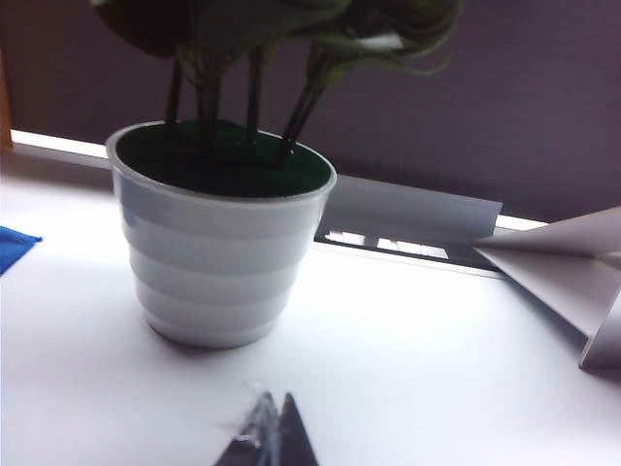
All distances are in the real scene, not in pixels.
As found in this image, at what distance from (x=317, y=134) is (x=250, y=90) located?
24.2 cm

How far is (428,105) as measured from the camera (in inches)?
22.42

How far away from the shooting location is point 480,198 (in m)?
0.623

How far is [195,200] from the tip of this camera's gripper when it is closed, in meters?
0.185

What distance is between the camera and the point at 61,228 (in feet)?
1.463

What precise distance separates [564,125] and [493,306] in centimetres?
28.4

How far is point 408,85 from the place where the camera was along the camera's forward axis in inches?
22.05

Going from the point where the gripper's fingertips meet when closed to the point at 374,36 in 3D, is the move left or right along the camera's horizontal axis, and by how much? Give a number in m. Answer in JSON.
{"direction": "right", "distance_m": 0.038}

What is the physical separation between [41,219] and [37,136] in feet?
0.733

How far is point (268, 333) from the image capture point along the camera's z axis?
0.360 m

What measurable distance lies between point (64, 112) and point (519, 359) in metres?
0.622

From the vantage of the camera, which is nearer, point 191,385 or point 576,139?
point 191,385

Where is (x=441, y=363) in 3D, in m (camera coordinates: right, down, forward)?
(0.102, 0.107, 0.366)

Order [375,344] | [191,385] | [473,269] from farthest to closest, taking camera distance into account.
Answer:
[473,269], [375,344], [191,385]

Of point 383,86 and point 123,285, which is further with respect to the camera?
point 383,86

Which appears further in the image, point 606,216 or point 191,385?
point 606,216

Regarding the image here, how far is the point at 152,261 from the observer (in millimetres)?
296

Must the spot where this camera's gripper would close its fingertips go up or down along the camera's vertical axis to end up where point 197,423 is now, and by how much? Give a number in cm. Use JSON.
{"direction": "down", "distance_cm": 8.0}

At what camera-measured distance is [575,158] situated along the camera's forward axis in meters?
0.599

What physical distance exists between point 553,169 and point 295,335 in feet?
1.483

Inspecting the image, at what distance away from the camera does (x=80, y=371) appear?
0.294 metres

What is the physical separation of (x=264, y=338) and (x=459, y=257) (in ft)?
0.983

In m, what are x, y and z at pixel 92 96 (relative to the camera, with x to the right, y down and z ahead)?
(-0.299, -0.182, 0.587)

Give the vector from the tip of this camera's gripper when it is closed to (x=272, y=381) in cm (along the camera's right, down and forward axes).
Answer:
(-2.4, 6.7, 22.1)

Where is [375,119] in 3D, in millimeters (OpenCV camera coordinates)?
(75, -150, 578)

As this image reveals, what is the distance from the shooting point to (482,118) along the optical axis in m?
0.576

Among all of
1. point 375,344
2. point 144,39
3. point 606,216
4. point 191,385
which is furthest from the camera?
point 606,216
